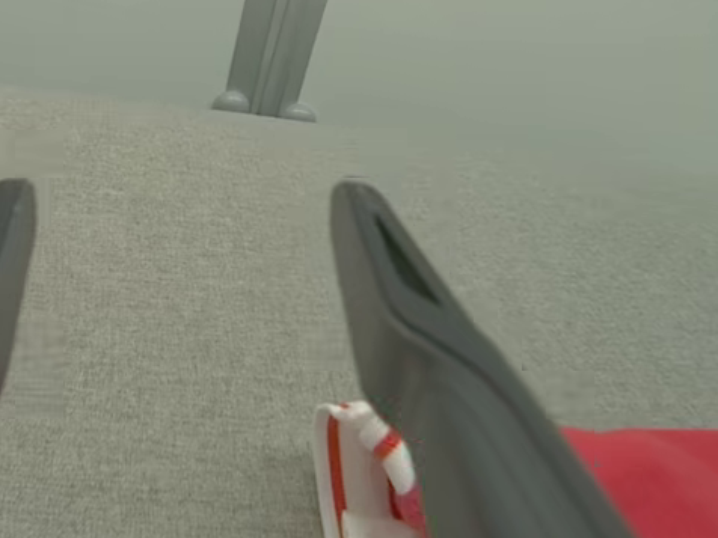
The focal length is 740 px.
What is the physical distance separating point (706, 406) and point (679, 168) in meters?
0.70

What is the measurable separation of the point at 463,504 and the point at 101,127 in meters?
0.35

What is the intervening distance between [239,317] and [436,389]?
0.21 m

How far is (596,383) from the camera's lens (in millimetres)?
326

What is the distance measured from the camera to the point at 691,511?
0.26 meters

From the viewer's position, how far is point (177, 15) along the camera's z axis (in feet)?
2.29

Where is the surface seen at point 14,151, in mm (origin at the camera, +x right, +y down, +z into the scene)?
(-164, -55, 330)

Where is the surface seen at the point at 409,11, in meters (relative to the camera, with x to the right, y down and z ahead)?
(0.052, -0.258, 0.751)

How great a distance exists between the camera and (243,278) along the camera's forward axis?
1.009ft

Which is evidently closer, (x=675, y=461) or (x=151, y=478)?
(x=151, y=478)

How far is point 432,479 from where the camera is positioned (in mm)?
82

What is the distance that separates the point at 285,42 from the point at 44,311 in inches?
21.48

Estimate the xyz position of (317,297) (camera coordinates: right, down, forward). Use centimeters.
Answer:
(-1.7, 1.1, 31.3)

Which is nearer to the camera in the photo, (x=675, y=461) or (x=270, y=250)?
(x=675, y=461)

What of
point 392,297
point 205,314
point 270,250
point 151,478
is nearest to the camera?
point 392,297

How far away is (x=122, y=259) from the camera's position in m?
0.29

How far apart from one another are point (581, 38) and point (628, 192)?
0.38 metres

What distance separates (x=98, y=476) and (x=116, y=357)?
0.05m

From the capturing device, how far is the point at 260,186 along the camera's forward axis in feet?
1.22

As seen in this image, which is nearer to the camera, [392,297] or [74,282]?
[392,297]

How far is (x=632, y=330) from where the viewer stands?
0.36 meters

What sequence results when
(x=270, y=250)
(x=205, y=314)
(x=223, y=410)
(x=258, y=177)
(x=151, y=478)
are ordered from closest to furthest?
(x=151, y=478) → (x=223, y=410) → (x=205, y=314) → (x=270, y=250) → (x=258, y=177)

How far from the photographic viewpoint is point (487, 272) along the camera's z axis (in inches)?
14.51
